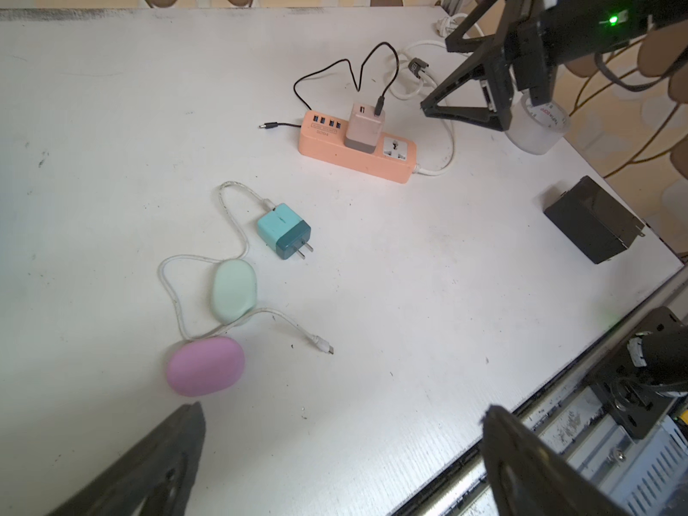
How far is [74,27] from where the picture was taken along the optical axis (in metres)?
0.399

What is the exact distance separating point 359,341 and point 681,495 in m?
0.356

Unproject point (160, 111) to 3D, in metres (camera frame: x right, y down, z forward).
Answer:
(-0.236, -0.176, 0.366)

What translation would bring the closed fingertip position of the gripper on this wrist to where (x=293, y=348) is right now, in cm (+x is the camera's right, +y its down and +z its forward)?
(-4.8, 3.1, 18.1)

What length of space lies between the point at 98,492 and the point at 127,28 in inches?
22.89

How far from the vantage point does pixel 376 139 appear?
35.2 cm

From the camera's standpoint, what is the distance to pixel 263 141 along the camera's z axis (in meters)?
0.382

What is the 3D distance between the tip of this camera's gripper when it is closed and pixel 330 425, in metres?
0.183

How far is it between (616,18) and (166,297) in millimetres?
419

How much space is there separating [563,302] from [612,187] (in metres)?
0.368

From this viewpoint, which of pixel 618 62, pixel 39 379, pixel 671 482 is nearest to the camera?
pixel 39 379

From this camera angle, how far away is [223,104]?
1.296 ft

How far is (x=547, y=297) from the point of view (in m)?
0.370

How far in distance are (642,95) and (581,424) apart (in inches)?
21.32

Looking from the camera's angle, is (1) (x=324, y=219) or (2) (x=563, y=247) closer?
(1) (x=324, y=219)

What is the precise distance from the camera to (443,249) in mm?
368

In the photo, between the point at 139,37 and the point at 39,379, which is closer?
the point at 39,379

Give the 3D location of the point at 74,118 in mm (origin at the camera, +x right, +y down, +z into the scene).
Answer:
(-316, -153, 334)

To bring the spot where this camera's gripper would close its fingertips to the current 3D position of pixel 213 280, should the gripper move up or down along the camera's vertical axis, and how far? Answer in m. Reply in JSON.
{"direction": "up", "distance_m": 0.031}

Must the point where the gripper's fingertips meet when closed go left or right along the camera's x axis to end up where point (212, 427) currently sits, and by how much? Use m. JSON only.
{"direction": "left", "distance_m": 0.107}

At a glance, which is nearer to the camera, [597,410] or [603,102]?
[597,410]

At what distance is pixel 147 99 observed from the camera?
1.215 feet

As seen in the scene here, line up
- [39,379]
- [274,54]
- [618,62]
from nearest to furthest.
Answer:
[39,379], [274,54], [618,62]

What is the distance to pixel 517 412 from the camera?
304mm

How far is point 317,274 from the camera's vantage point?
315 mm

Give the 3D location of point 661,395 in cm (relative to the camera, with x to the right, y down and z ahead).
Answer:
(35.7, 14.5, 32.5)

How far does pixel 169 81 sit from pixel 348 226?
0.314m
